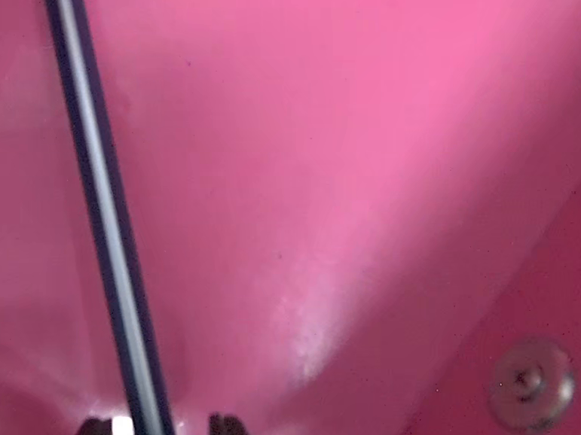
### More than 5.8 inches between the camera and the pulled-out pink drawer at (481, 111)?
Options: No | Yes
No

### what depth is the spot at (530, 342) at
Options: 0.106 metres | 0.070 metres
0.106 metres

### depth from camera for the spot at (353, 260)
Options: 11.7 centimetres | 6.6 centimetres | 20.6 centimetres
11.7 centimetres

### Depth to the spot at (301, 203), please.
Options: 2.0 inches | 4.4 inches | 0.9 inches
4.4 inches

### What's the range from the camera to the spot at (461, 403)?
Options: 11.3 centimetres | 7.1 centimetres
11.3 centimetres

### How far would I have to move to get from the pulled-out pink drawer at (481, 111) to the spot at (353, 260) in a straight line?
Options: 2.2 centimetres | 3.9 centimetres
3.9 centimetres

